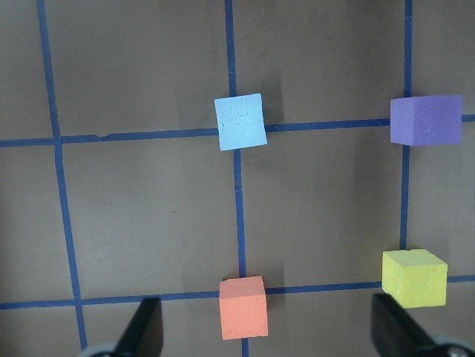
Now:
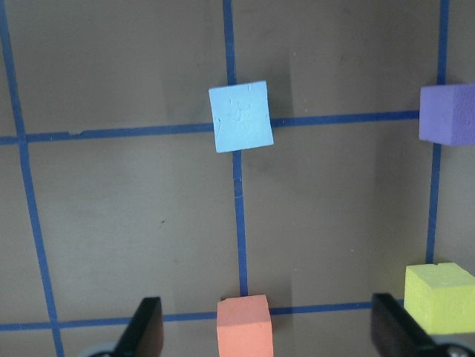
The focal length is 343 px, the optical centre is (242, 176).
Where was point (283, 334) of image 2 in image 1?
[276, 311]
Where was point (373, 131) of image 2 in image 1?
[352, 135]
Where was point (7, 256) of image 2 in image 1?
[39, 241]
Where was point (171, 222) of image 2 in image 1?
[181, 211]
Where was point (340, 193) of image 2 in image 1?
[324, 187]
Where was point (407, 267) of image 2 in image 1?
[384, 252]
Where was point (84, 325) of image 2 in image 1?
[103, 302]
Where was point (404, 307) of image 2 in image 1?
[383, 288]
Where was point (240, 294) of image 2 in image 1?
[240, 275]
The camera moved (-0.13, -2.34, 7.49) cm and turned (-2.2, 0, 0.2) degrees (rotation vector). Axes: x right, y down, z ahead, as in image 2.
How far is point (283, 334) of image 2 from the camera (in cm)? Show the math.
Same point in image 1: (276, 311)
Lens distortion: small
Corrected for the turn = (276, 311) rotated by (2.2, 0, -0.2) degrees = (276, 296)
Disparity in y = 296 - 334 = -38 px
Pixels from centre = 296 - 176 = 120 px
Depth = (focal length · move down - pixels from centre · move ahead) / disparity = (343 · (-2.34) - 120 · 7.49) / (-38) = (-802.62 - 898.8) / (-38) = -1701.42 / (-38) = 44.8 cm
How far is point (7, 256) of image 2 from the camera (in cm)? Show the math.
Same point in image 1: (39, 241)
Lens distortion: small
Corrected for the turn = (39, 241) rotated by (2.2, 0, -0.2) degrees = (41, 228)
Disparity in x = 41 - 7 = 34 px
Pixels from centre = 41 - 242 = -201 px
Depth = (focal length · move right - pixels from centre · move ahead) / disparity = (343 · (-0.13) - (-201) · 7.49) / 34 = (-44.59 - (-1505.49)) / 34 = 1460.9 / 34 = 43.0 cm
